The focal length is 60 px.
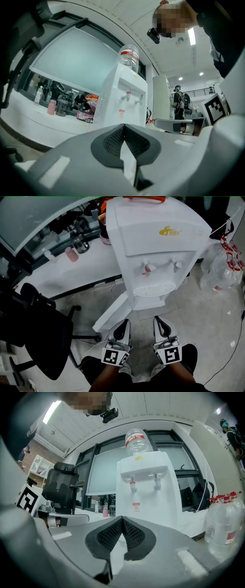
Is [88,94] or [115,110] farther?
[88,94]

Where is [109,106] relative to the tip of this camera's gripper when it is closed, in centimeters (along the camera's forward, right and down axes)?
(13.3, -7.0, -1.4)

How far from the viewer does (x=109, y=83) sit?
321mm

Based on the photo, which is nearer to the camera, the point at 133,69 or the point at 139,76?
the point at 139,76

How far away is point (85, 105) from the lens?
67.0 cm

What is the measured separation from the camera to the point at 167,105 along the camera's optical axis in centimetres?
115.5

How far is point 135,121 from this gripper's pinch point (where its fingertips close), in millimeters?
278

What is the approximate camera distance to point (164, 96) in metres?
1.281

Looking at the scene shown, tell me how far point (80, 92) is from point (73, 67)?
0.406 meters

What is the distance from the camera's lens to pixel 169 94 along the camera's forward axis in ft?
4.388

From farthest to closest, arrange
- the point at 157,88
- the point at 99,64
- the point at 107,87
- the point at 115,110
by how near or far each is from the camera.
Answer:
the point at 157,88 → the point at 99,64 → the point at 107,87 → the point at 115,110

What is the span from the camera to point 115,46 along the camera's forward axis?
4.392 ft

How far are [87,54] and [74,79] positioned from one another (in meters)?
0.510

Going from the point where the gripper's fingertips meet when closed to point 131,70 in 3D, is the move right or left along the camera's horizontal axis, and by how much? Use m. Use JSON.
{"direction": "right", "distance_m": 0.046}

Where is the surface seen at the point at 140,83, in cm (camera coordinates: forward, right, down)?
(39.3, 12.6, -9.5)

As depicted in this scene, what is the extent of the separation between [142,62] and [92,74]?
1.960 metres

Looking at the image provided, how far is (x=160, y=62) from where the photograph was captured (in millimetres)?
2072

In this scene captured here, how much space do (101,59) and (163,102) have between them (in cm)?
168.6

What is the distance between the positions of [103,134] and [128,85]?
1.012ft

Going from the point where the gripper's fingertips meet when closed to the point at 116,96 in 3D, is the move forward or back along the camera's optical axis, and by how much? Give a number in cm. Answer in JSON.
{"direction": "forward", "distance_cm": 19.1}

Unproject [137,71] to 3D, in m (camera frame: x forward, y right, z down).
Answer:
(0.514, 0.133, -0.244)

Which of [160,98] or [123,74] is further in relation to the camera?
[160,98]

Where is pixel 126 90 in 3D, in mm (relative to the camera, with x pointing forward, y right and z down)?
(348, 18, -42)

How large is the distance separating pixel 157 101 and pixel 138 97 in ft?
4.093

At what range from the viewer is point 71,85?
0.647 metres

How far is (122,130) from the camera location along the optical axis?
0.092 meters

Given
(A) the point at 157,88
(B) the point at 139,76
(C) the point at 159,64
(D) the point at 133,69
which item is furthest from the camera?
(C) the point at 159,64
